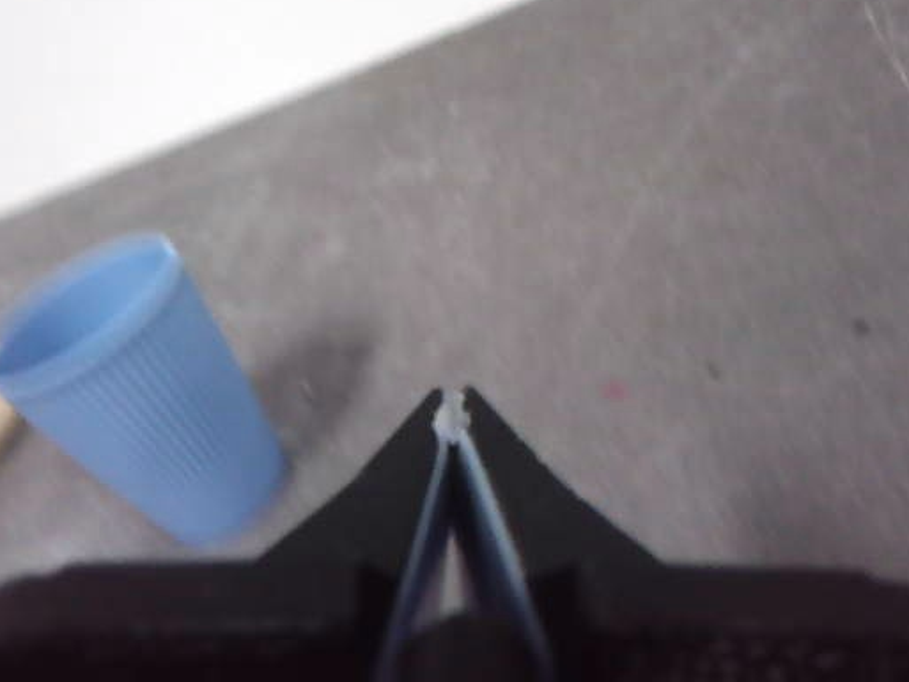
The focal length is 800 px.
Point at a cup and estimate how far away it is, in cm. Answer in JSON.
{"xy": [139, 381], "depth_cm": 28.3}
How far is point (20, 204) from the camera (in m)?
0.813
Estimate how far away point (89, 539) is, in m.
0.352
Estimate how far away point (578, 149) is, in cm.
45.2
